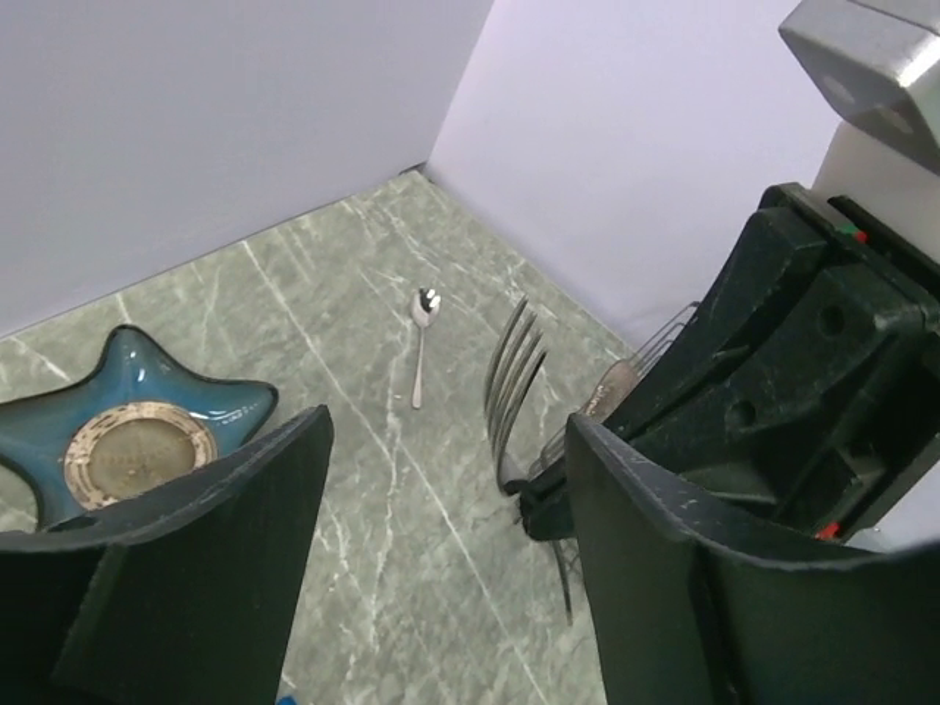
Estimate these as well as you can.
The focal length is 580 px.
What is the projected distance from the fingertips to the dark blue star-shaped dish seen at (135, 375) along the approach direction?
210 millimeters forward.
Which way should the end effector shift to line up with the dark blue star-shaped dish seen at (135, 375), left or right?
Left.
